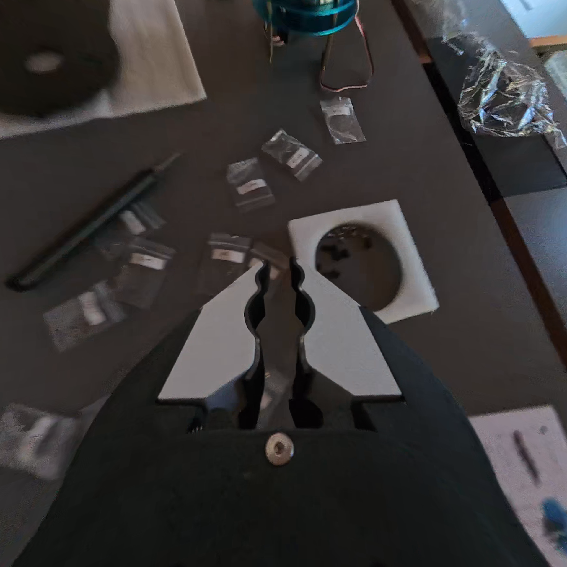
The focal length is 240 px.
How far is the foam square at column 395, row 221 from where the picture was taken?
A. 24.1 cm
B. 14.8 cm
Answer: A
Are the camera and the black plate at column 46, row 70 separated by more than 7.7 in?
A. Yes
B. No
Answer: A
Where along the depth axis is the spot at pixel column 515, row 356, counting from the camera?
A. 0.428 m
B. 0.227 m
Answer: B
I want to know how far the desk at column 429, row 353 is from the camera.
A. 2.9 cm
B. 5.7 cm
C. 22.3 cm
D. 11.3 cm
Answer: C
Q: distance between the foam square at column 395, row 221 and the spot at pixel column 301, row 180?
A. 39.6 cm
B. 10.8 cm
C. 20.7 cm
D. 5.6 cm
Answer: B
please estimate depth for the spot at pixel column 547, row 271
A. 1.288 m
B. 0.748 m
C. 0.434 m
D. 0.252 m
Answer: D
